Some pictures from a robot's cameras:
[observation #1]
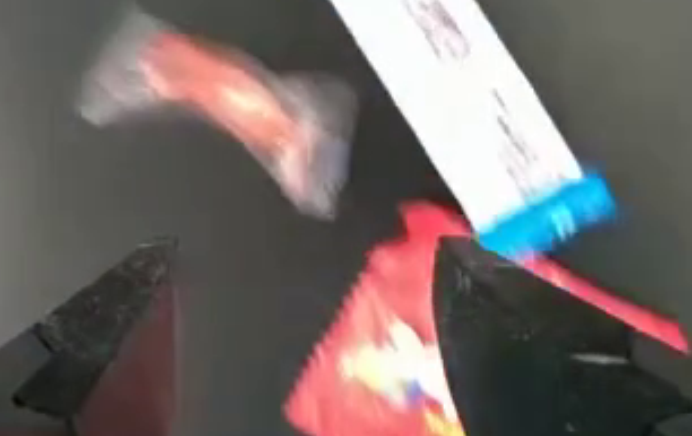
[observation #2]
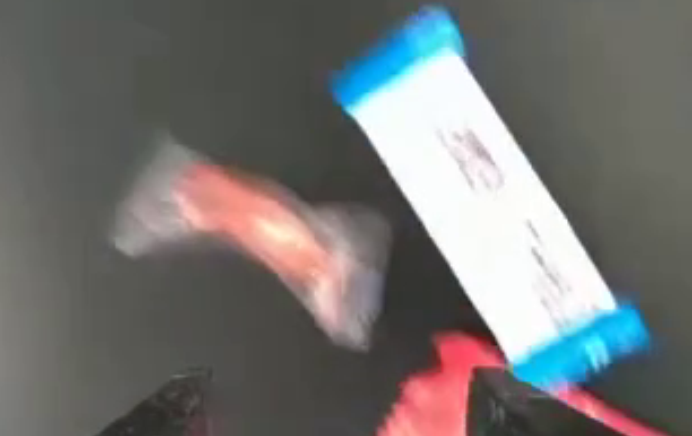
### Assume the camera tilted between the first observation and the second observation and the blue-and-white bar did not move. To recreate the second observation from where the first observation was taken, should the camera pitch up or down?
Up.

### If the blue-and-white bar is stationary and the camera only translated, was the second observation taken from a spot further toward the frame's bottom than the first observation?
No.

